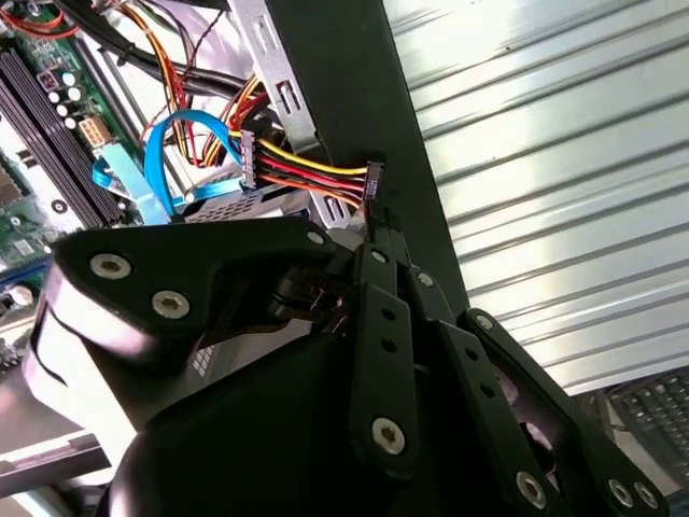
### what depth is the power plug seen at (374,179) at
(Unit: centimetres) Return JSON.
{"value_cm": 15.5}

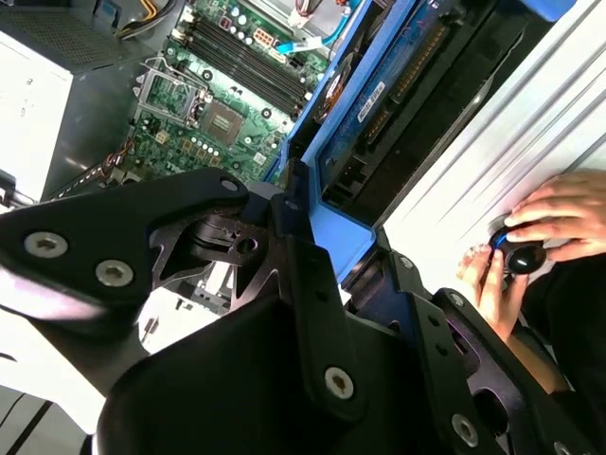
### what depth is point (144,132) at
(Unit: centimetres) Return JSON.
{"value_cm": 44.2}

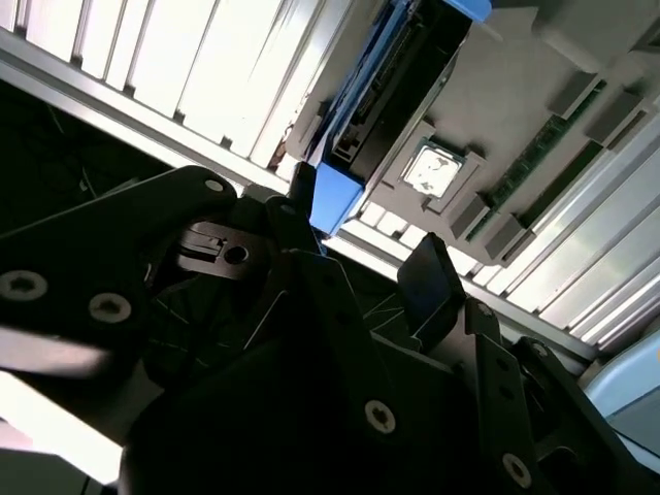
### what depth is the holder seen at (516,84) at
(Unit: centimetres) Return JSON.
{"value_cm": 28.0}

